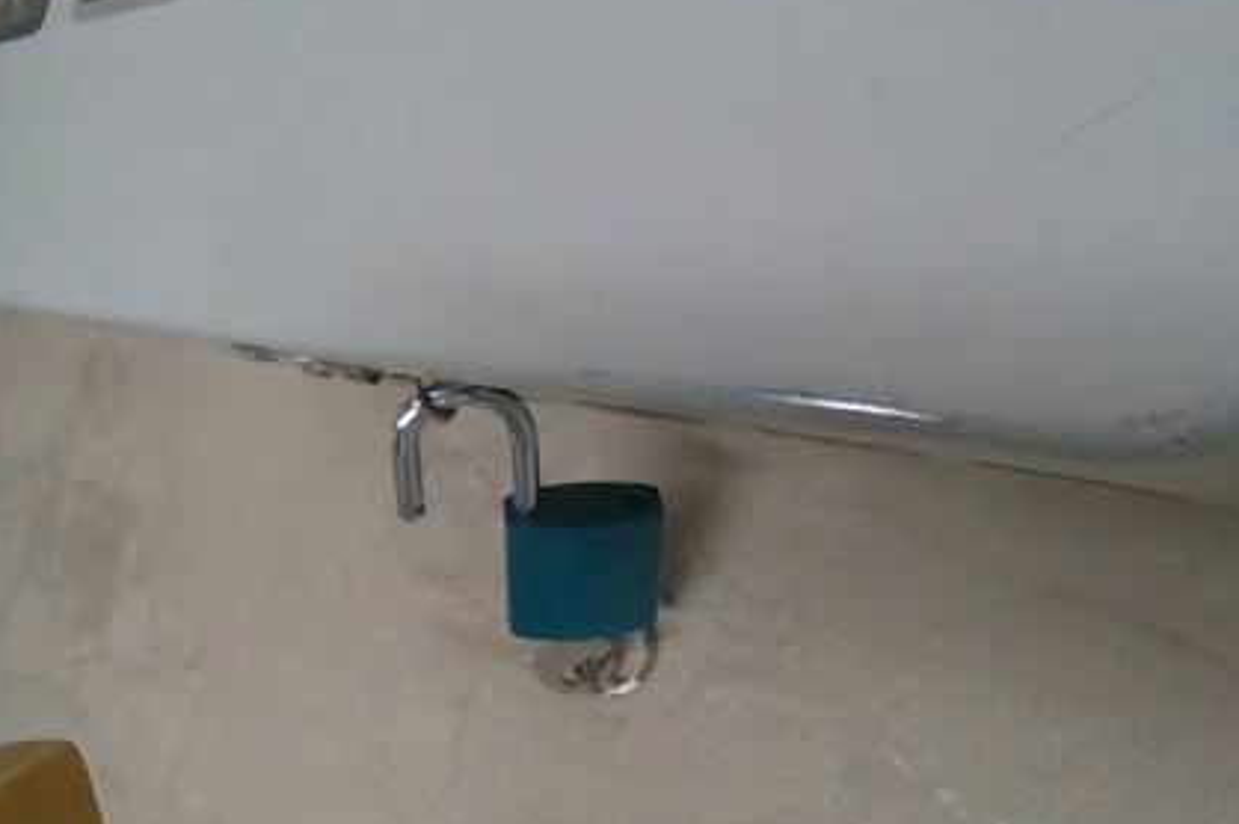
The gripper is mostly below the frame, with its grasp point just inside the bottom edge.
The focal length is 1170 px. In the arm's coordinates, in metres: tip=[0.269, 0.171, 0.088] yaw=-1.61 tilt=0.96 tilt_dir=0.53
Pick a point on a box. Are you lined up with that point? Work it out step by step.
Box: at (920, 90)
Spot straight below the gripper: (1047, 774)
Offset right in the image ≈ 0.029 m, after correcting for the viewing angle (in raw pixels, the point is left of the landing spot)
Offset up in the image ≈ 0.050 m
Image right, in the arm's axes = (cos(yaw), sin(yaw)) = (cos(-1.61), sin(-1.61)) = (-0.039, -0.999)
Image up, in the arm's axes = (-sin(yaw), cos(yaw)) = (0.999, -0.039)
Move = offset right × image right + offset up × image up = 0.029 × (-0.039, -0.999) + 0.050 × (0.999, -0.039) = (0.049, -0.031) m
Target = tip + move = (0.269, 0.171) + (0.049, -0.031) = (0.318, 0.140) m
Distance to move = √(0.049² + (-0.031)²) = 0.058 m
Lined up (within 0.02 m)? 0.058 ≥ 0.02, so no
